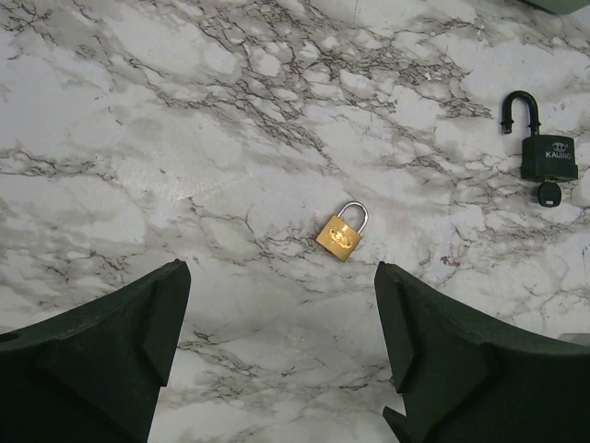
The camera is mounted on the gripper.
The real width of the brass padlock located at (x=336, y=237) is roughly 3.5 centimeters.
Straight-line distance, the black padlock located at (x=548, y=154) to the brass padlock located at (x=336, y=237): 25.7 centimeters.
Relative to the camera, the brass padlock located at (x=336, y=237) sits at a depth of 34.2 centimeters.
